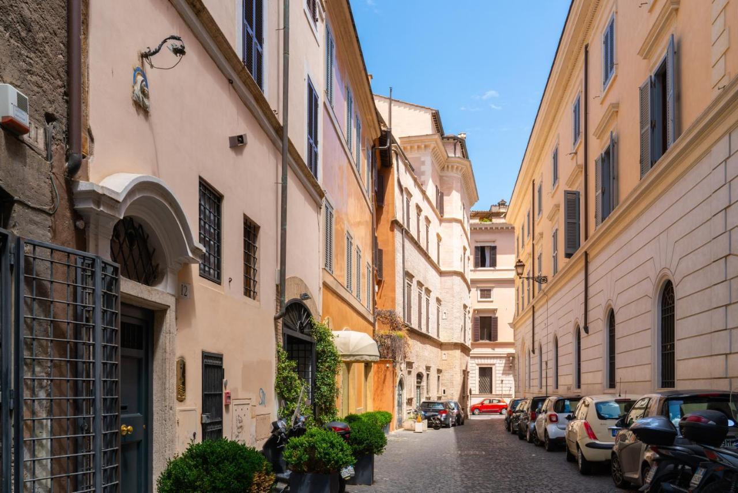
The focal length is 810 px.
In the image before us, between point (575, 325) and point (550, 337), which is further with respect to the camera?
point (550, 337)

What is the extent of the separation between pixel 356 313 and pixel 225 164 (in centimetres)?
1447

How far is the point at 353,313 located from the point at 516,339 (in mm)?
29843

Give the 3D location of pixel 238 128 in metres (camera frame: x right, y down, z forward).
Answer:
(-1.81, -1.64, 11.27)

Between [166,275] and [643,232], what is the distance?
484 inches

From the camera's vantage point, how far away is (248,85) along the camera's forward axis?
11531mm

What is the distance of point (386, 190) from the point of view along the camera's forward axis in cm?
3400

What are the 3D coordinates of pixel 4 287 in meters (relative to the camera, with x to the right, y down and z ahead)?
(-2.26, 0.26, 5.03)

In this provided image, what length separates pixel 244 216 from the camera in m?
11.6

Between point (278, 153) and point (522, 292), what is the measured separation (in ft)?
118

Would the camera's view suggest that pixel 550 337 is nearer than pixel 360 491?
No

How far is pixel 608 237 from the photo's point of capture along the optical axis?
21.6 m

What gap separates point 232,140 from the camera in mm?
10875

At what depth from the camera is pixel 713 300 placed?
505 inches

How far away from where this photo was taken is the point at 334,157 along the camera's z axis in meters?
20.5

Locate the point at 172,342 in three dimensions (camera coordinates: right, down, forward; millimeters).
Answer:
(-2080, 1008, 8562)

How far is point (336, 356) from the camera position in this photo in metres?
17.3

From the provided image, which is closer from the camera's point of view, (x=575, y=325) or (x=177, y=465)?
(x=177, y=465)

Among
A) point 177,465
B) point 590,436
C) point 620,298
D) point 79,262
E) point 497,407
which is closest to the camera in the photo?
point 79,262

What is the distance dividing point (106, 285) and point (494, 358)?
2312 inches

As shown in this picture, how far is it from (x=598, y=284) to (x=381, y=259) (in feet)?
41.3

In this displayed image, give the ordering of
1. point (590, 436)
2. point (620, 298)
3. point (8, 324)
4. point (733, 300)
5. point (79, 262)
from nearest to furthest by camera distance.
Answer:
point (8, 324) → point (79, 262) → point (733, 300) → point (590, 436) → point (620, 298)

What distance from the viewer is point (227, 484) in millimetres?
7438
